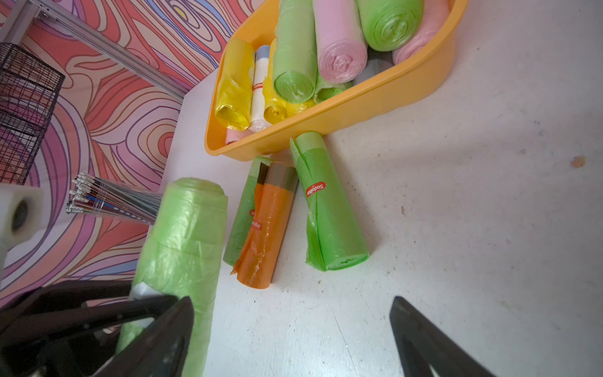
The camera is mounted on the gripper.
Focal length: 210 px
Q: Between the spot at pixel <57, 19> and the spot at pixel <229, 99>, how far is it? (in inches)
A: 25.0 inches
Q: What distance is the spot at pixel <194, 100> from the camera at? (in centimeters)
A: 67.4 centimeters
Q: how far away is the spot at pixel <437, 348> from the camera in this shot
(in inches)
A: 2.7 inches
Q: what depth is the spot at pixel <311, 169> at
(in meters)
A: 0.236 meters
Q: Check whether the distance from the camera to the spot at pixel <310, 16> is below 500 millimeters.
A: yes
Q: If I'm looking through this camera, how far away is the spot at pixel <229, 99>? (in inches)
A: 12.3 inches
